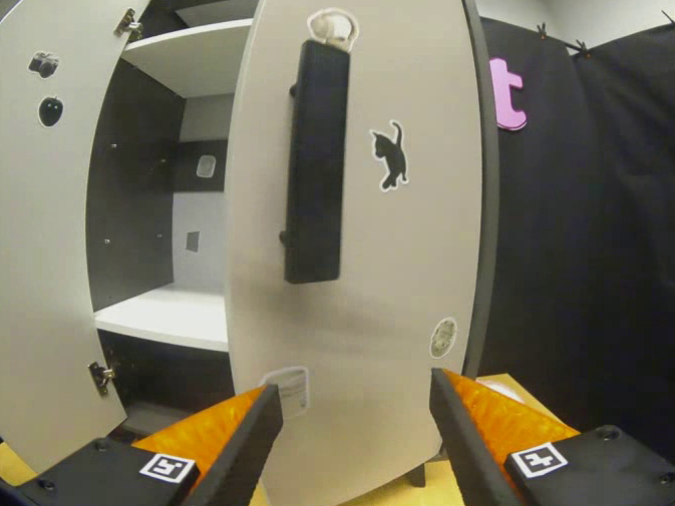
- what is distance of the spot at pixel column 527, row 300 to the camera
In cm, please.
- Roughly 85.3 cm.
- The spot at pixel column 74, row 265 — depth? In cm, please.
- Roughly 31.4 cm.
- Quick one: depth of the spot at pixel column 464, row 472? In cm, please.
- Roughly 7.5 cm.
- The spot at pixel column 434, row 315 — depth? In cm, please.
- Roughly 29.6 cm.
